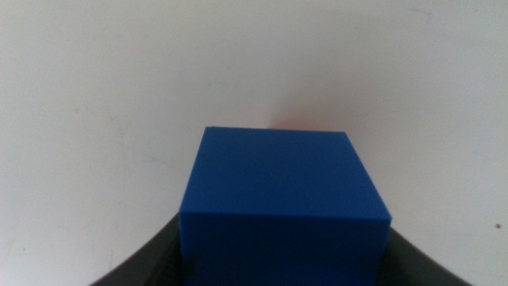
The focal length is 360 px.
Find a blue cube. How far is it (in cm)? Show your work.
Position in the image: (286, 218)
Edges: (181, 206), (385, 206)
Apparent size = 385 - 181 = 204 px
Real size ≈ 5.1 cm
Depth = focal length · real size / apparent size = 360 · 5.1 / 204 = 9.0 cm
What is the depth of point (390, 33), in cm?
21.5
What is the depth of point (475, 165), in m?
0.227
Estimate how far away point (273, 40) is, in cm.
21.7
